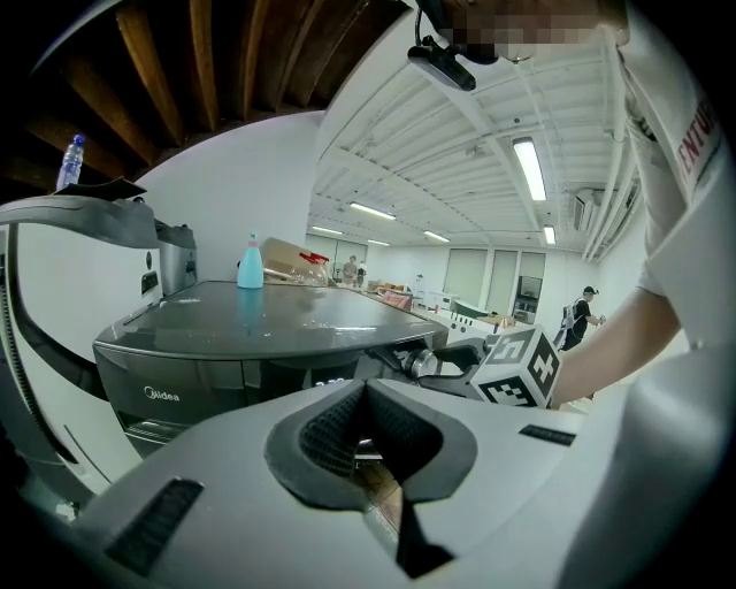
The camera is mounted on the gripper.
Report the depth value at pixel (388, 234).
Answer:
I'd say 5.45 metres.
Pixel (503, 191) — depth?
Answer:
The depth is 2.14 metres.
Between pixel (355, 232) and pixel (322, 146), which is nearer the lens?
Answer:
The nearer one is pixel (322, 146).
